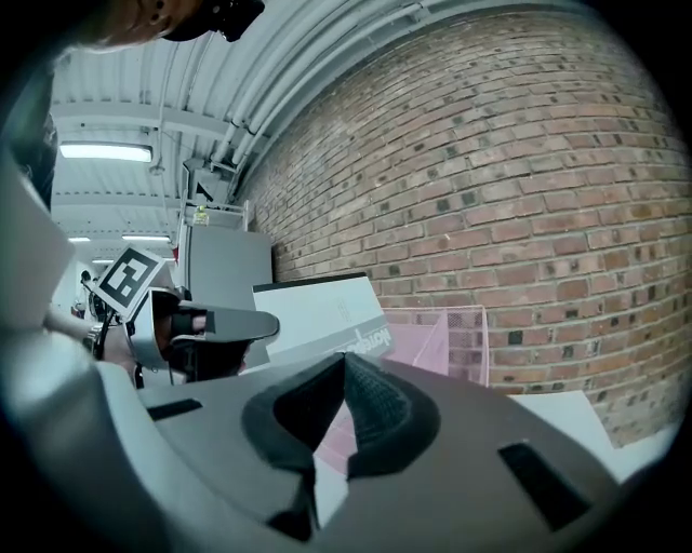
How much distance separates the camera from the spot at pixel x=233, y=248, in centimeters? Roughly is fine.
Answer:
Somewhere near 80 centimeters.
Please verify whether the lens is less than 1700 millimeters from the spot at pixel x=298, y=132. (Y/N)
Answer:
Y
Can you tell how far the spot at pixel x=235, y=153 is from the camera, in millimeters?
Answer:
Looks like 1179 millimeters.
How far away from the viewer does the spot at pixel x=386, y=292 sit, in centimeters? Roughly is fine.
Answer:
Maybe 56 centimeters.
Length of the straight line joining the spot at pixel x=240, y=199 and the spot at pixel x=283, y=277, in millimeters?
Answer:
About 1604 millimeters apart.
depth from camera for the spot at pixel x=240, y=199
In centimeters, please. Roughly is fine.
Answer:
180 centimeters or so.
